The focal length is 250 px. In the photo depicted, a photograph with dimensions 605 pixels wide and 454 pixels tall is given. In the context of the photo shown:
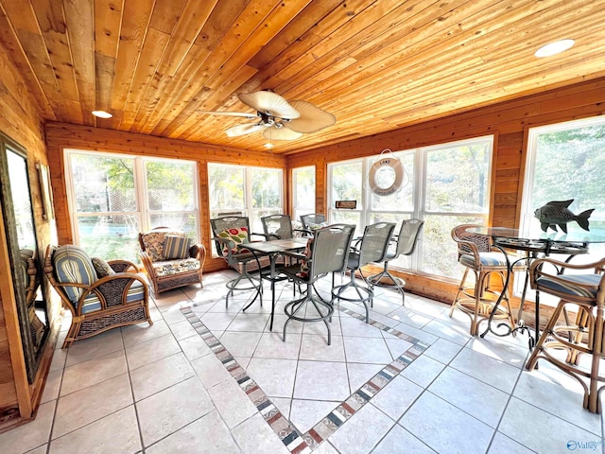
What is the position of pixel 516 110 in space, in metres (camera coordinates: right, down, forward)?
(2.30, -1.25, 2.63)

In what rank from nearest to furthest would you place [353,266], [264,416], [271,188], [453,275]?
[264,416] < [353,266] < [453,275] < [271,188]

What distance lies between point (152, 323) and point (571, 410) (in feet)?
11.4

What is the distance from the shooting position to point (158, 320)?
275 cm

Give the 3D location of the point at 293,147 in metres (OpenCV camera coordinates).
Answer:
(-0.17, -1.54, 4.72)

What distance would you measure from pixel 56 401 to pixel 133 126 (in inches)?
126

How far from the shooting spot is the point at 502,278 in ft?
9.32

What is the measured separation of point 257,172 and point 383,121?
9.10 feet

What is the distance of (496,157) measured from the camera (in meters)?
2.80

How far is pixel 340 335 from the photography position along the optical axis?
7.97ft

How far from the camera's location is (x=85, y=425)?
1448 millimetres

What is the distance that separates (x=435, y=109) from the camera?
2.88 metres

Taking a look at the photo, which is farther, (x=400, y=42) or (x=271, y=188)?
(x=271, y=188)

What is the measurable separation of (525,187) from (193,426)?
3621mm

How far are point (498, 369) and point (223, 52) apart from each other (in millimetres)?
3138

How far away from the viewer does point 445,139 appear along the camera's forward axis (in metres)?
3.21

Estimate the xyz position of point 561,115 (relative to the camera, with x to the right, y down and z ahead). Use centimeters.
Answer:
(251, -108, 238)

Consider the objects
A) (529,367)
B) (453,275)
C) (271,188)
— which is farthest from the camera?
(271,188)

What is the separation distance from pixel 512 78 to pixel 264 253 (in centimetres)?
278

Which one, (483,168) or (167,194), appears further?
(167,194)

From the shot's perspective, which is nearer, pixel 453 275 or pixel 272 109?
pixel 272 109

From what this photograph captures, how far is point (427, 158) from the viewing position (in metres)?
3.46

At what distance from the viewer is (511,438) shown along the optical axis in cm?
135
